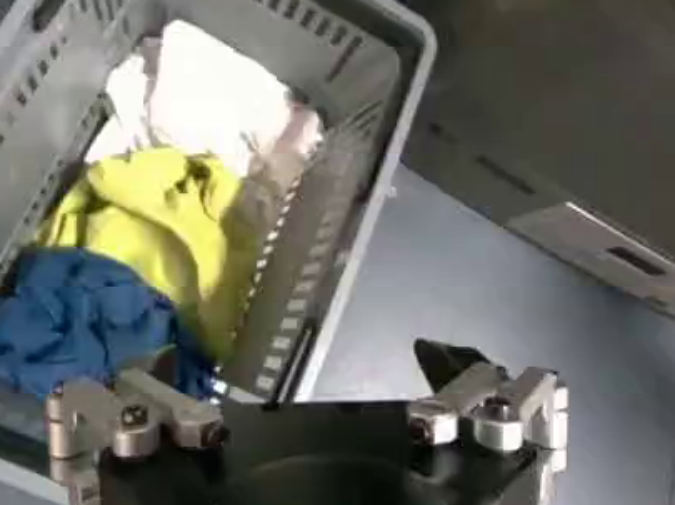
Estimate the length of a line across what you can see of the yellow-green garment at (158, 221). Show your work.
Physical size ≈ 18.0 cm
Edge pixels: (85, 173), (248, 279)
Size in pixels = √((248 - 85)² + (279 - 173)²) = 194 px
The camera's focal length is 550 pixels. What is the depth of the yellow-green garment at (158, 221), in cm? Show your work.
Distance = focal length × physical size / size in pixels = 550 × 18.0 / 194 = 51.0 cm
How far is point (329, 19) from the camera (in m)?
0.479
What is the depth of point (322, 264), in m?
0.428
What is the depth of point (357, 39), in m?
0.480
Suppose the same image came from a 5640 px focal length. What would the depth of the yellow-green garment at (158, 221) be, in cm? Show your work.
Distance = focal length × physical size / size in pixels = 5640 × 18.0 / 194 = 523.3 cm
